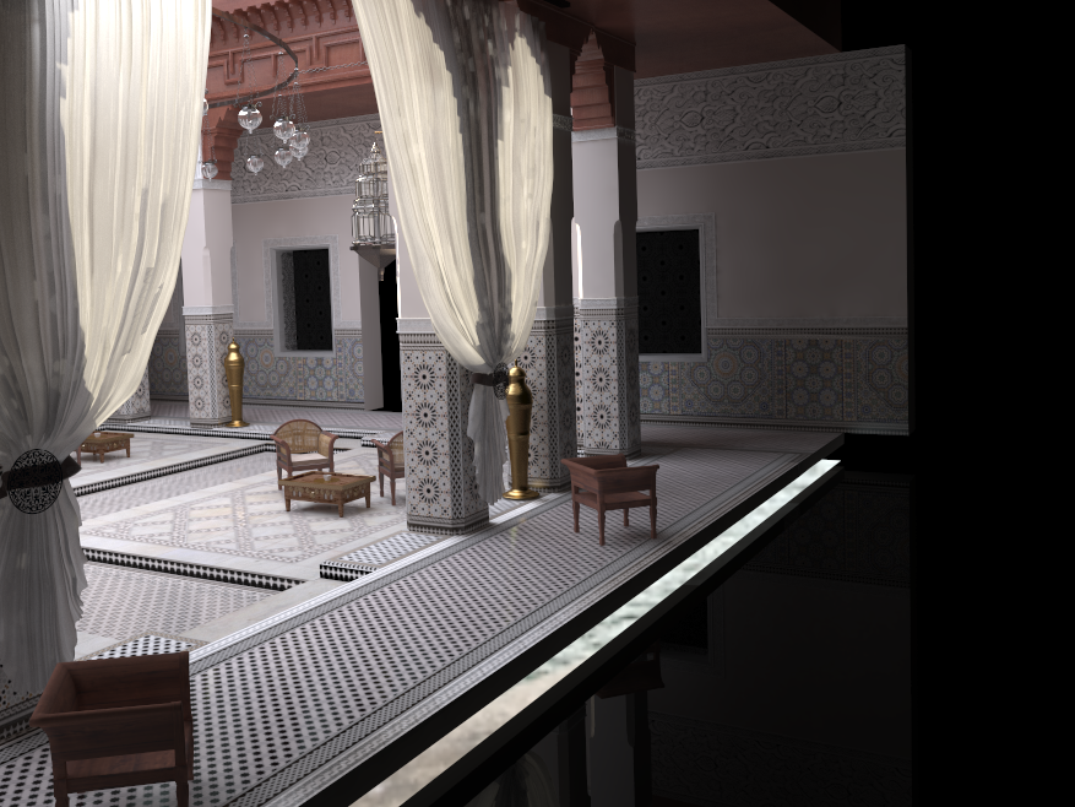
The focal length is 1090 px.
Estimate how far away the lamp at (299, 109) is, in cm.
422.6
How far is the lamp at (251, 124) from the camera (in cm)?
509.4
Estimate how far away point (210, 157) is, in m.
5.269
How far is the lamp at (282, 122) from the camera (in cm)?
483.6
